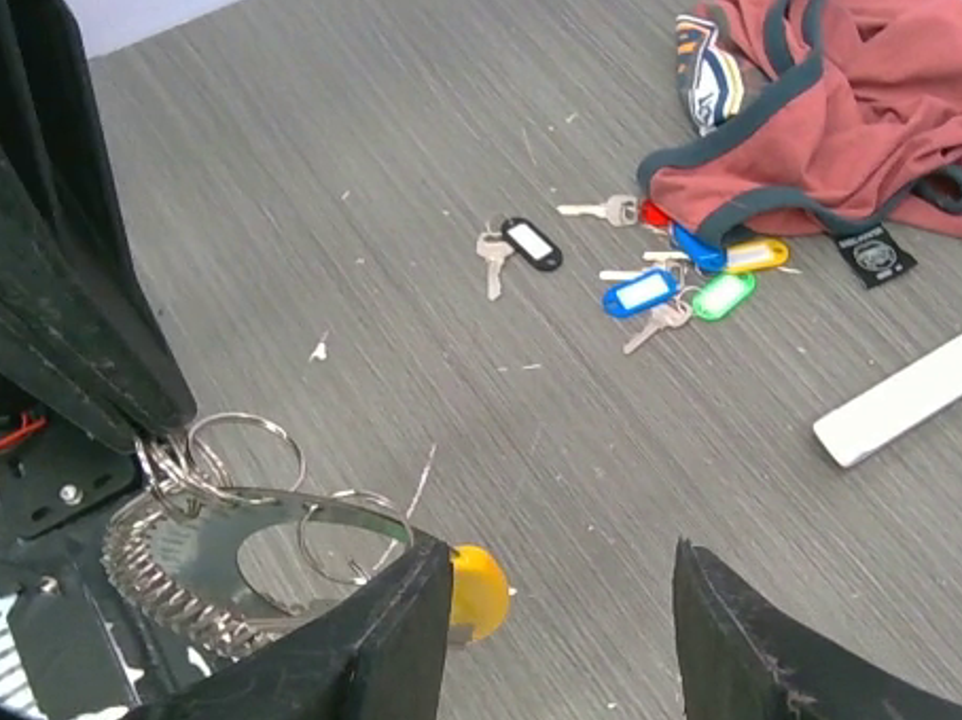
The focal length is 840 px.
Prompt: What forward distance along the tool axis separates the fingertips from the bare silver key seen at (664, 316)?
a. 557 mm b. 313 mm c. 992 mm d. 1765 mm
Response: b

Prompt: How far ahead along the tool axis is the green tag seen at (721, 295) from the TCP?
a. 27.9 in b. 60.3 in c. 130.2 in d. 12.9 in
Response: d

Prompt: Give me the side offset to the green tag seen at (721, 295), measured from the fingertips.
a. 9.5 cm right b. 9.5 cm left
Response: a

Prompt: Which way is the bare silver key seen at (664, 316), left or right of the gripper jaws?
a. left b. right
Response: b

